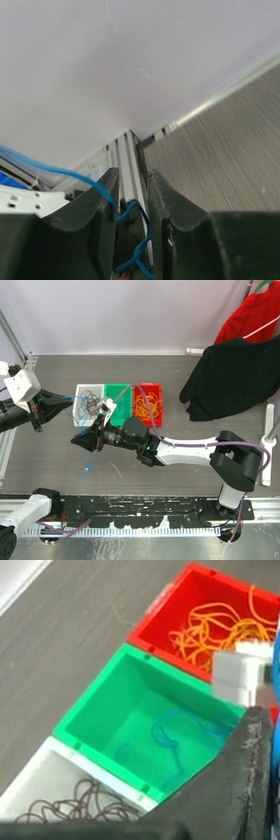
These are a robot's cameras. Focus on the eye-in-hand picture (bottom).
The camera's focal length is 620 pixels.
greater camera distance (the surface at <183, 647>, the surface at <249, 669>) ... the surface at <183, 647>
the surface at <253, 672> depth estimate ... 10.9 inches
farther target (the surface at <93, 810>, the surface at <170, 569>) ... the surface at <170, 569>
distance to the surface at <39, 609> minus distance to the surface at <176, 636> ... 5.6 inches
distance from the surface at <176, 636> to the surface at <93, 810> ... 8.1 inches
